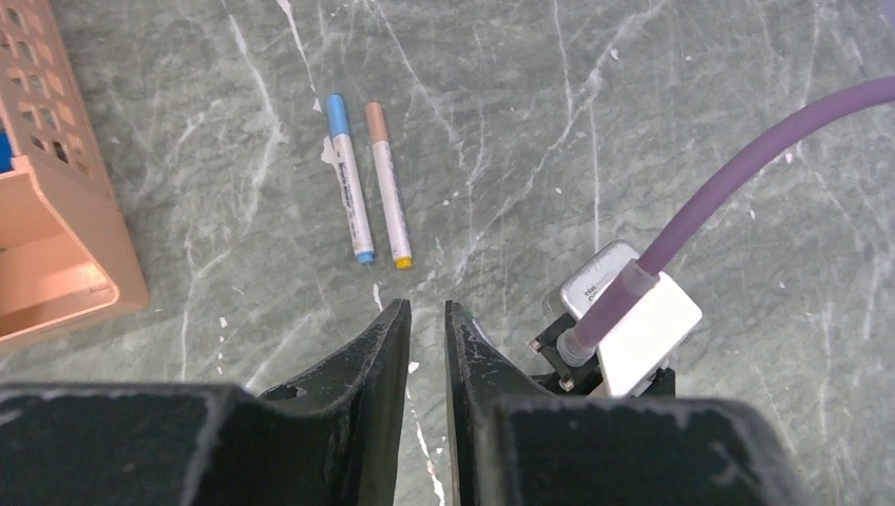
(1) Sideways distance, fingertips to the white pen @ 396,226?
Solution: left 3.1 centimetres
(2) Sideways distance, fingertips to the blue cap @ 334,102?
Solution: left 7.6 centimetres
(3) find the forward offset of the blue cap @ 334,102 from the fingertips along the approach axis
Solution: about 20.8 centimetres
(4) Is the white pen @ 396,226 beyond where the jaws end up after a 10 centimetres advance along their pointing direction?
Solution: yep
